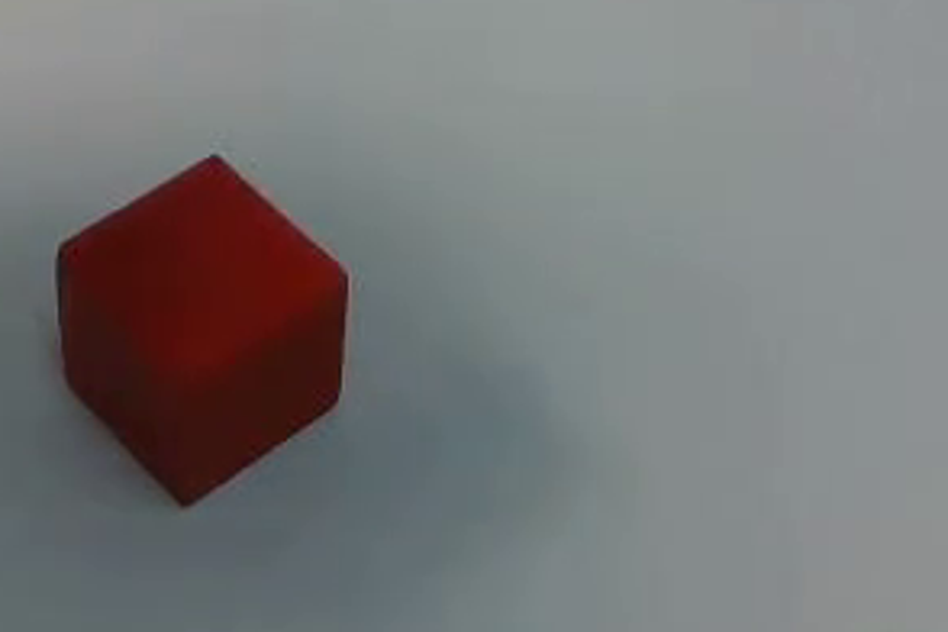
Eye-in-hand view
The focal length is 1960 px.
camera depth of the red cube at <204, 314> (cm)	44
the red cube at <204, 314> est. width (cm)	7
